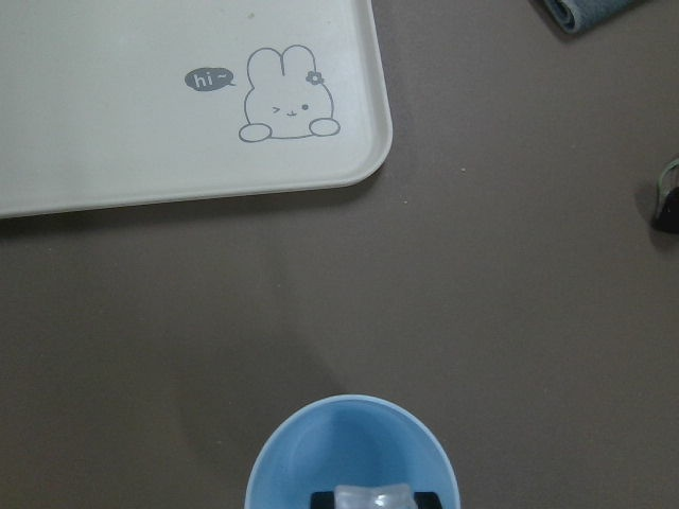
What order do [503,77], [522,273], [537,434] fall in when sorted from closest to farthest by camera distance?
1. [537,434]
2. [522,273]
3. [503,77]

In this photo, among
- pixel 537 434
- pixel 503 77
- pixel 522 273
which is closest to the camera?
pixel 537 434

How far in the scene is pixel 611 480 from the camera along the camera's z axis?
262 mm

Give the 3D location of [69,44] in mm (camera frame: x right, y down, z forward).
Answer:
(-161, -127, 292)

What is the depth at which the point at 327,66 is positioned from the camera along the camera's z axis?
30.4 cm

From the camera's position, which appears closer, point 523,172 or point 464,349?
point 464,349

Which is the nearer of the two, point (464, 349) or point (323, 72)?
point (464, 349)

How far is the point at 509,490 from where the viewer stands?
0.256m

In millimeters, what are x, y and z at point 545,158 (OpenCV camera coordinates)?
(127, -61, 304)

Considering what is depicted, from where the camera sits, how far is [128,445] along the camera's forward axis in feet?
0.805

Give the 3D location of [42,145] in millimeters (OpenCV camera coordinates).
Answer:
(-167, -63, 276)

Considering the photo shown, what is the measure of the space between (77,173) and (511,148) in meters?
0.254

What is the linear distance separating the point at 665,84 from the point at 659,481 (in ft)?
0.812

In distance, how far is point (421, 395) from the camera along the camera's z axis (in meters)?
0.264

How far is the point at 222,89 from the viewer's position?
11.57 inches

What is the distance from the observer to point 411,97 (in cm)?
30.5

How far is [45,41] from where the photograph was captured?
29.1 centimetres

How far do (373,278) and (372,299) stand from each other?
12mm

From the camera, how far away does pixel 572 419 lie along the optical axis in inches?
10.55

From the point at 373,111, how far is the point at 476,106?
0.066m

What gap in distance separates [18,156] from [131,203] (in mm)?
71

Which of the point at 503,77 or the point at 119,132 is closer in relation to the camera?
the point at 119,132

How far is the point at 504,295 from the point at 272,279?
13.2 cm
